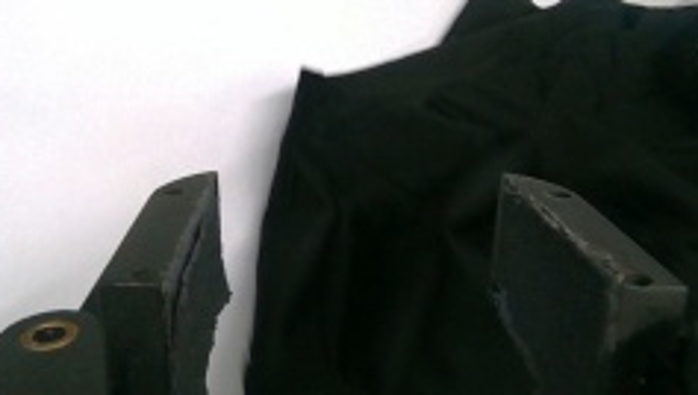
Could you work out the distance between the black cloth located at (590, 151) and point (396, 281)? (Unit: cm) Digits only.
10.5
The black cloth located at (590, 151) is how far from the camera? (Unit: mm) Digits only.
256
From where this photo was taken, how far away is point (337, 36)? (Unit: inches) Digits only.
10.3
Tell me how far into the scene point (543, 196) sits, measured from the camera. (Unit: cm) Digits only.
9.7
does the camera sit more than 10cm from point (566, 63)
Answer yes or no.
yes
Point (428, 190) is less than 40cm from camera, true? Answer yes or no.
yes
